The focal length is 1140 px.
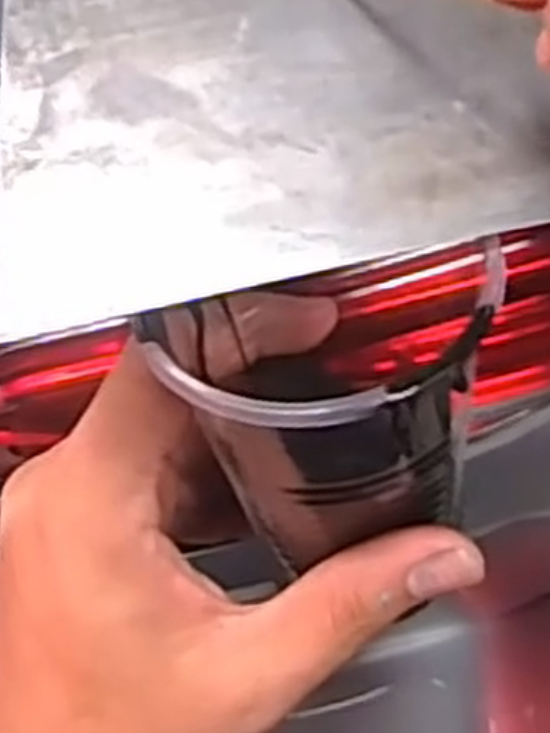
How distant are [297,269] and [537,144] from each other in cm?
5.6

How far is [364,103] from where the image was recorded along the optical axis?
0.787ft

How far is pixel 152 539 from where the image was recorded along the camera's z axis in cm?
26.5

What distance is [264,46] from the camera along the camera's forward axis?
0.24 meters

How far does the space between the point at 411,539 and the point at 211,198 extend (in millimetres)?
88

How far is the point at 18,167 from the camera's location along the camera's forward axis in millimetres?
233

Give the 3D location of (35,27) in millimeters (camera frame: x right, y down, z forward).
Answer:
(-49, -69, 242)

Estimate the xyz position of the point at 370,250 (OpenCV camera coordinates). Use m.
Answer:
(0.019, -0.023, 0.234)

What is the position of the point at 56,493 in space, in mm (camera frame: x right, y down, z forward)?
(-51, 30, 266)

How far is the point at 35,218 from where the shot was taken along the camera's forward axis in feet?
0.76

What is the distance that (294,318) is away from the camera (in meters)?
0.29

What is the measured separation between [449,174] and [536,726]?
560 millimetres

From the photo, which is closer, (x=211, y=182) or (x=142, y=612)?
(x=211, y=182)

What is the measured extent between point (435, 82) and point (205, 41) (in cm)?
4.8

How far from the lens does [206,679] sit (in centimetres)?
26.2

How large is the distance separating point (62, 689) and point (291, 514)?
0.07 metres

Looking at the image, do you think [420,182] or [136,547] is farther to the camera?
[136,547]

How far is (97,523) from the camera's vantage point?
0.26 m

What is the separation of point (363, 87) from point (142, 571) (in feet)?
0.38

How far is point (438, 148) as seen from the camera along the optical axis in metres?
0.24

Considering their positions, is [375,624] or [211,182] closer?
[211,182]
